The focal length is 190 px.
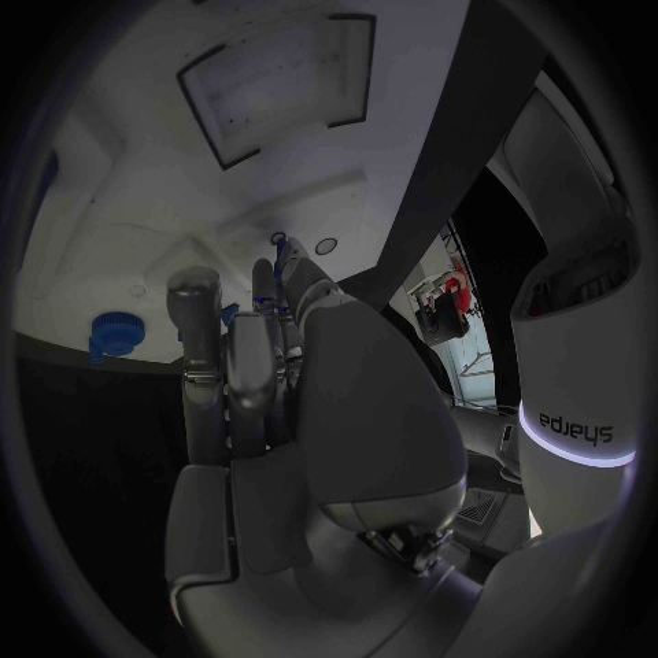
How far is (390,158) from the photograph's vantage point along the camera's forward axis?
10.6 centimetres

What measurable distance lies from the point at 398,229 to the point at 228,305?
212 millimetres

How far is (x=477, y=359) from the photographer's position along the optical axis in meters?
2.919

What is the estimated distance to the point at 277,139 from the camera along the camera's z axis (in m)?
0.061

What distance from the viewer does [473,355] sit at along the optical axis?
118.94 inches

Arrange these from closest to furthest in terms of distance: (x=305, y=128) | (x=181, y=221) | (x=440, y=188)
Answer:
(x=305, y=128) → (x=181, y=221) → (x=440, y=188)

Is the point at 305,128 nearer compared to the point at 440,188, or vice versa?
the point at 305,128

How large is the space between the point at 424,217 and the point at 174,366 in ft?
1.556

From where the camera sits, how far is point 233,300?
0.188 m

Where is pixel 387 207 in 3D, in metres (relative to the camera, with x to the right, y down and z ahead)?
(0.060, -0.093, 0.158)

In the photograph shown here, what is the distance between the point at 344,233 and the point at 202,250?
0.122 m

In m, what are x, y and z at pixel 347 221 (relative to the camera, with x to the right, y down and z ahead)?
(0.020, -0.074, 0.149)

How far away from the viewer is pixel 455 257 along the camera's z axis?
6.841 ft

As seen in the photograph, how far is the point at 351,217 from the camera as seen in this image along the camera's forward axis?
0.478 feet

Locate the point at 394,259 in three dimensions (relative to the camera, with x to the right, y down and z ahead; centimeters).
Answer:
(11.5, -9.1, 28.5)

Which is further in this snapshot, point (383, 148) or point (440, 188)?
point (440, 188)

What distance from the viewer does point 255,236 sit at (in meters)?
0.123

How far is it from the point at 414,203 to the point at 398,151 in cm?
7.7

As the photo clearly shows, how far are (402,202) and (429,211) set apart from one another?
0.205 feet

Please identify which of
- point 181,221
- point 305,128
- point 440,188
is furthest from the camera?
point 440,188

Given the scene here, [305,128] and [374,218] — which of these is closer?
[305,128]

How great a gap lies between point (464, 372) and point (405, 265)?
165.27 inches

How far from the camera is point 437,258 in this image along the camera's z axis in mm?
1548
